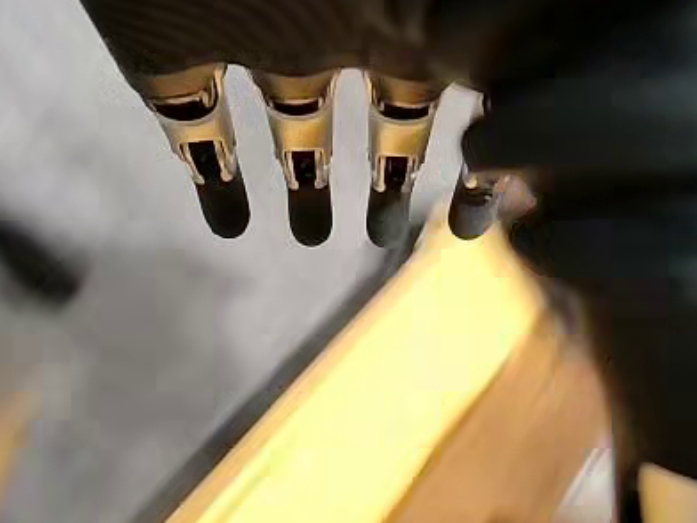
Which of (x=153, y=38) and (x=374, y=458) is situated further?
(x=374, y=458)

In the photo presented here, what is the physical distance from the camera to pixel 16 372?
51.6cm

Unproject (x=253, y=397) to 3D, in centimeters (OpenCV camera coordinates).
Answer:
(-11.6, 16.6, 64.2)

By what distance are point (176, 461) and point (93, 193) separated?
0.306m

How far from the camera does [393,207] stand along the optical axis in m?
0.164

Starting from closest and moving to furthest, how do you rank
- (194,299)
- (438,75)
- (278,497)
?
(438,75)
(278,497)
(194,299)

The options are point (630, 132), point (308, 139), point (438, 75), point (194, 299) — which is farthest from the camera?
point (194, 299)

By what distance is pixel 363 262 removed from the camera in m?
0.724

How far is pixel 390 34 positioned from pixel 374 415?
1.509ft

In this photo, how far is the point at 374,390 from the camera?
1.638 ft

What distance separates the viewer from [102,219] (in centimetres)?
56.2

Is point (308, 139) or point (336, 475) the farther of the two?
point (336, 475)

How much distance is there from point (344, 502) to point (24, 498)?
0.324m

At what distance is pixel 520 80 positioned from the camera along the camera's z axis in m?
0.059

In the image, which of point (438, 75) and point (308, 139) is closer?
point (438, 75)

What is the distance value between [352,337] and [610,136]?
470 millimetres

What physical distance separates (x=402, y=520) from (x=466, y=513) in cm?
6.7

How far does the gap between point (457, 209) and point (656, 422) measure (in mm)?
89

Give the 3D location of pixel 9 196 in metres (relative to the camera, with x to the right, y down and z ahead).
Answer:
(-0.323, -0.060, 0.522)

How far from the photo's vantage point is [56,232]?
1.773ft

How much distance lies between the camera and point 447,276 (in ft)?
1.800

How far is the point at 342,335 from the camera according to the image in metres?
0.532

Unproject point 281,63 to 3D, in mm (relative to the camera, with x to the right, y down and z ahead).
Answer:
(-10, -30, 86)
